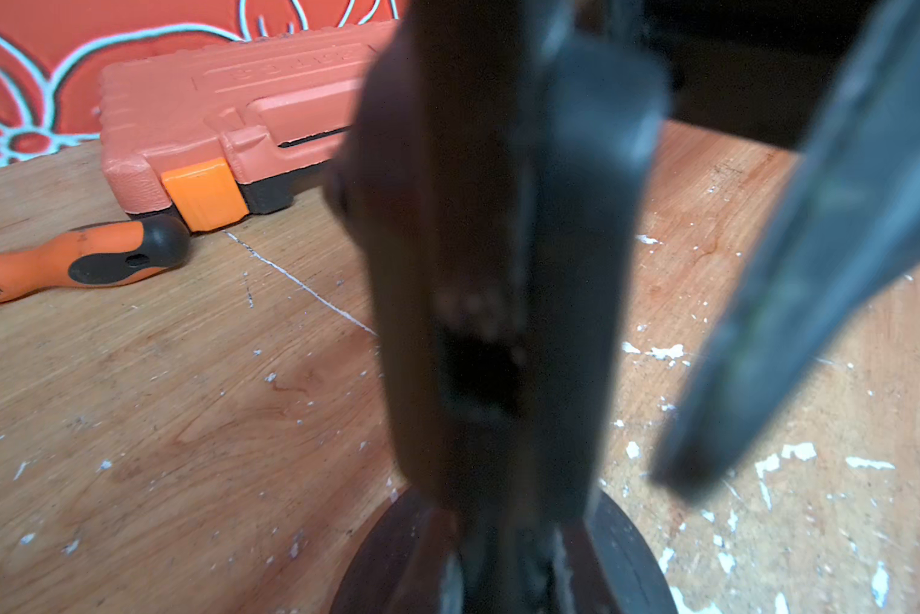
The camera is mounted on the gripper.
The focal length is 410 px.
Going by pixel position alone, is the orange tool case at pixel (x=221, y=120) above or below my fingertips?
above
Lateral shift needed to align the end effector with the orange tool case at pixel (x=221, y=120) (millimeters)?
left: 185mm
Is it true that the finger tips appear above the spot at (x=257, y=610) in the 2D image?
yes
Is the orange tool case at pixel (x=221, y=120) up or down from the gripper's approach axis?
up
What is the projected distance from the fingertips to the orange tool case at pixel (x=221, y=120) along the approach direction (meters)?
0.213m
